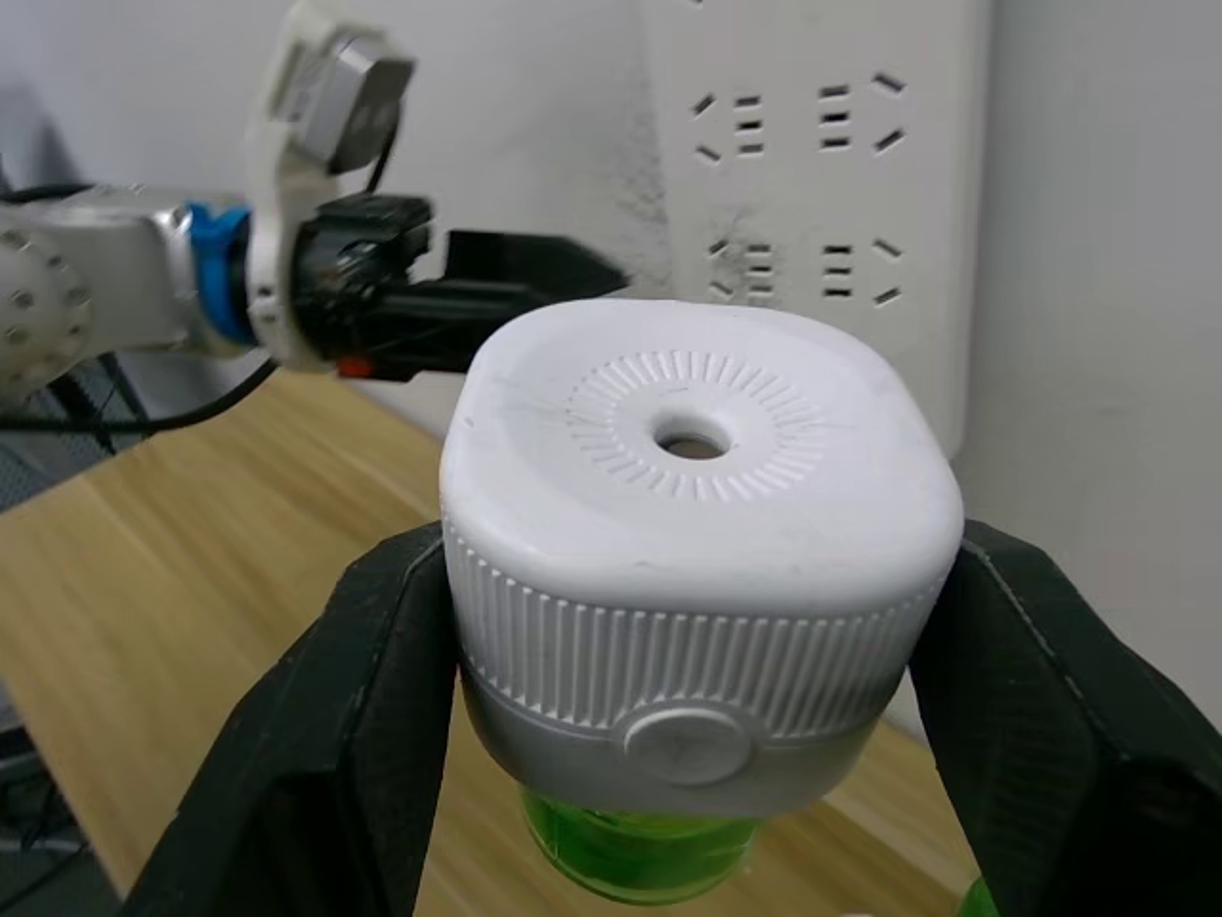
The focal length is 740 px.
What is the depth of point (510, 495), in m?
0.07
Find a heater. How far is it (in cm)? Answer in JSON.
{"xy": [697, 480], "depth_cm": 7.8}
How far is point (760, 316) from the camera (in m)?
0.11
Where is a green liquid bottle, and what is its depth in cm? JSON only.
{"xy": [640, 856], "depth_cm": 10.0}
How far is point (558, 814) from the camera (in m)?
0.10
